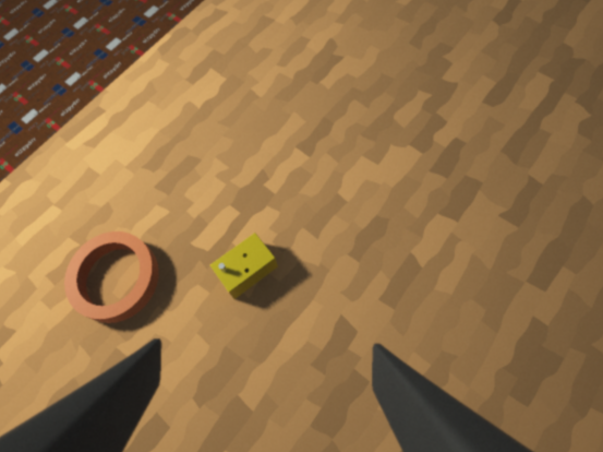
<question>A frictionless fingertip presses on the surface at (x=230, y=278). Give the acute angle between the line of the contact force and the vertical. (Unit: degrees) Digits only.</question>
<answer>0</answer>
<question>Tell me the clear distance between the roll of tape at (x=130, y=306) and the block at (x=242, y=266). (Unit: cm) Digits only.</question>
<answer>7.1</answer>
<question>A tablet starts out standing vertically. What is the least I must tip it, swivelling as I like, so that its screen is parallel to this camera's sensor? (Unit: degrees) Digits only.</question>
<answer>68</answer>
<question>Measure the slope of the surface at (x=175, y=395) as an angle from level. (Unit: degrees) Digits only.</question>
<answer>0</answer>
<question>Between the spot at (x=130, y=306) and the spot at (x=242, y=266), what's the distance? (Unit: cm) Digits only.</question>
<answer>13.4</answer>
